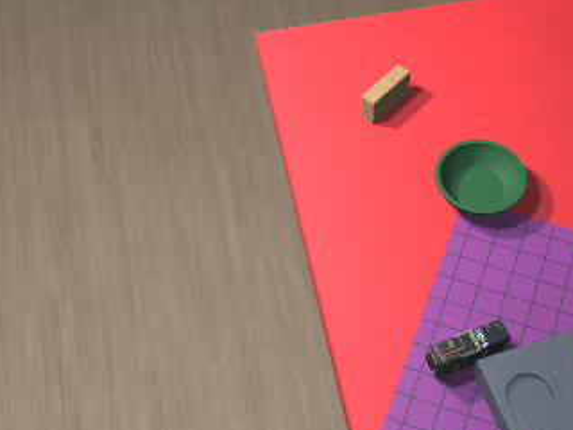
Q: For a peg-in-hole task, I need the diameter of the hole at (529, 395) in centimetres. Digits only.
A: 3.7
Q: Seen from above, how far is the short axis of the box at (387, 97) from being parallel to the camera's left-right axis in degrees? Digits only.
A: 47
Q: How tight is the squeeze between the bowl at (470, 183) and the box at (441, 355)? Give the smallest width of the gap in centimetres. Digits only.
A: 10.6
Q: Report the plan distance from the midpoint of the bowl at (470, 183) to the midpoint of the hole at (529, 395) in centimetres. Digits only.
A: 21.6
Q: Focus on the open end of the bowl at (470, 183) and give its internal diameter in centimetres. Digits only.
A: 7.4
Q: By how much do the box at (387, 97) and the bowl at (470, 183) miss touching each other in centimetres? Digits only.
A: 8.2
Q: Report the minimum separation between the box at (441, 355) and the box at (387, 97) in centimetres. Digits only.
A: 24.7
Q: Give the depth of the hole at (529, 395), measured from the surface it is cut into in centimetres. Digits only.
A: 0.4
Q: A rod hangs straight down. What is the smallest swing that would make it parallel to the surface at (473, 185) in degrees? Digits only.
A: 90
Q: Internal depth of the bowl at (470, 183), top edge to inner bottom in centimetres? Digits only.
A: 2.0
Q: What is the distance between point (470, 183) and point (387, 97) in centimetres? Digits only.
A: 11.7
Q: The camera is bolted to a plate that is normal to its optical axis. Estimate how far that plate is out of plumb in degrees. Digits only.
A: 56
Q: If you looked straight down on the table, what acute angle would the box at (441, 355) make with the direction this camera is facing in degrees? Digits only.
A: 73
